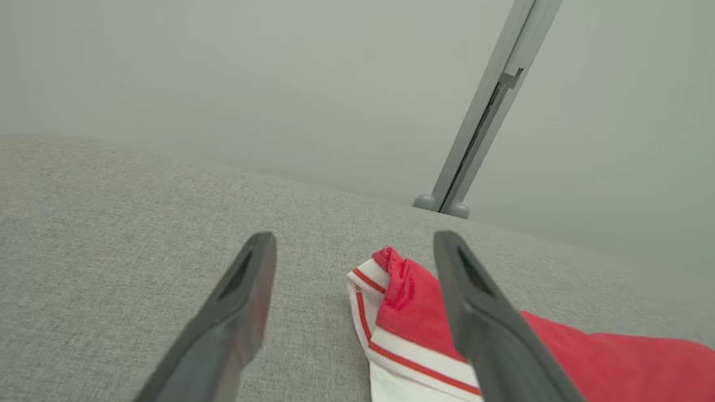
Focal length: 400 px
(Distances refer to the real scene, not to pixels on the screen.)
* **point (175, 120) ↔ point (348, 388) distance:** 61.0 cm.
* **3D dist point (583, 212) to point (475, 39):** 41.7 cm.
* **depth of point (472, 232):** 40.5 cm.
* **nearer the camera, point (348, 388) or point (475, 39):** Point (348, 388).
